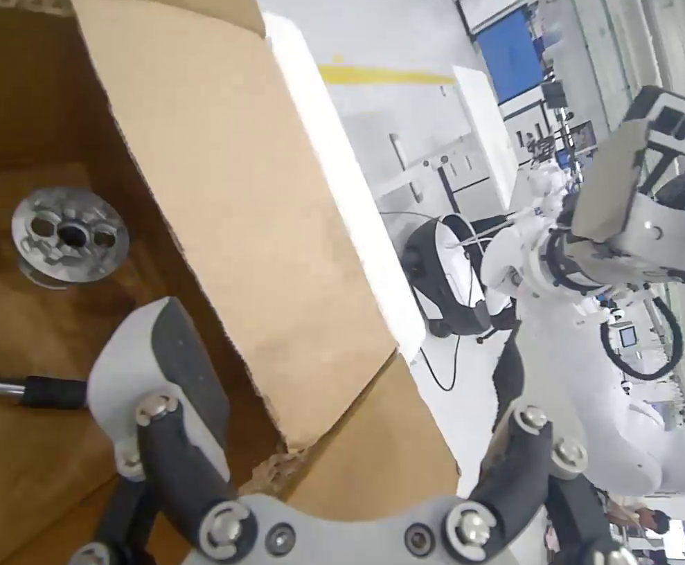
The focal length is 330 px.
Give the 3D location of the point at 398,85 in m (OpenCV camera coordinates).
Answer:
(0.451, -1.589, 2.726)

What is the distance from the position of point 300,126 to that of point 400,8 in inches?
153.45

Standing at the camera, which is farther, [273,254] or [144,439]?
[273,254]

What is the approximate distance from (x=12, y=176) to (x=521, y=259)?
410mm

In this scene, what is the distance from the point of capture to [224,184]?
0.167 meters

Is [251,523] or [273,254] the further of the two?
[273,254]

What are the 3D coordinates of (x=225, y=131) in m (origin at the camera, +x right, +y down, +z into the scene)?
(-0.060, -0.077, 0.173)

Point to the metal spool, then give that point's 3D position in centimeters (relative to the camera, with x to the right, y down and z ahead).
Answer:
(69, 235), at (-16.3, -2.9, 19.8)

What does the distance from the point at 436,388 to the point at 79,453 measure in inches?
79.08

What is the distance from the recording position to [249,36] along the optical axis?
0.197m

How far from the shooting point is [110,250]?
0.680ft

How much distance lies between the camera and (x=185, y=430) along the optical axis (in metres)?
0.071

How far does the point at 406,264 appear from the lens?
196.1 cm

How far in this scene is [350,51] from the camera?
88.16 inches

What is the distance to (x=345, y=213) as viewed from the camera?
54.3cm

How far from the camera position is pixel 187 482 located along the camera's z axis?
0.201 feet

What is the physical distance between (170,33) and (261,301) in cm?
13.3
